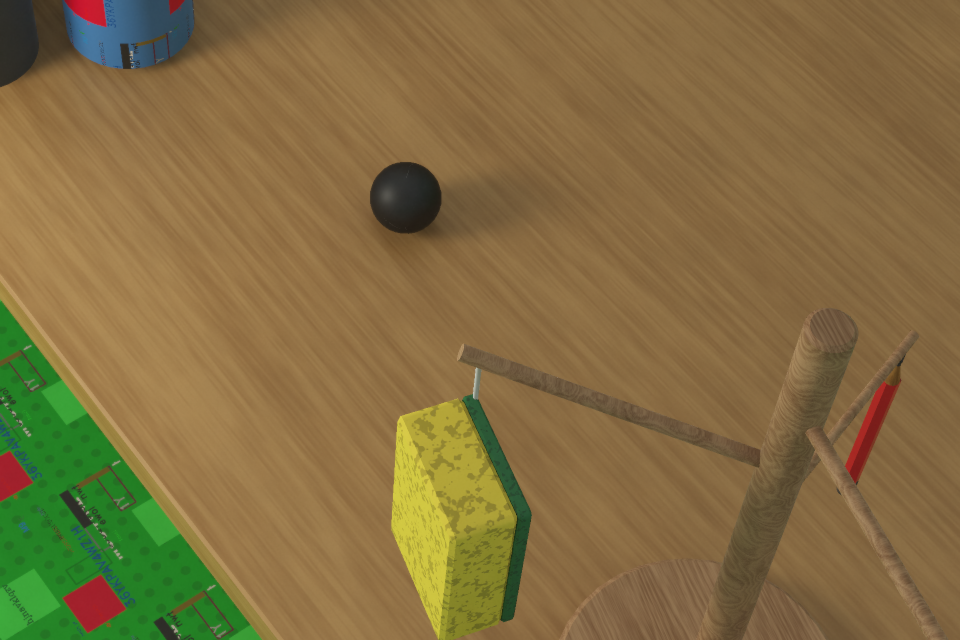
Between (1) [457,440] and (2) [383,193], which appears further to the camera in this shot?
(2) [383,193]

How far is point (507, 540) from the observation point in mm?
802

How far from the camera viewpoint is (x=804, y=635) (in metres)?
1.03

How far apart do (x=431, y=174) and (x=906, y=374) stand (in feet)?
0.99

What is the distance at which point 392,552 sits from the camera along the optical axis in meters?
1.06

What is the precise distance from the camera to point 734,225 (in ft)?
3.95

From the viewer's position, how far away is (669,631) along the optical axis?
1027mm

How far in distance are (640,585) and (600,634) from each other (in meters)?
0.04

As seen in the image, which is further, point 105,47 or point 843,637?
point 105,47

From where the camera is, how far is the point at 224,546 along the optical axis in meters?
1.06

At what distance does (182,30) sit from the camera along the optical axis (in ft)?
4.07

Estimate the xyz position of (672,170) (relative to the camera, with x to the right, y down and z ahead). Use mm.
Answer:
(120, -93, 1226)

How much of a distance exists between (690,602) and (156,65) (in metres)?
0.49

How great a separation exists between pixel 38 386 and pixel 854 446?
135.8 centimetres

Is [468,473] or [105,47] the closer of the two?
[468,473]

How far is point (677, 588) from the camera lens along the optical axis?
104.2 cm

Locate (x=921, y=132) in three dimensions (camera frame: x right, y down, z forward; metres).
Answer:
(0.281, -0.119, 1.257)

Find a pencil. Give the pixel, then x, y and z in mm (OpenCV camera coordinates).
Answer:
[872,424], at (192, 51, 966)
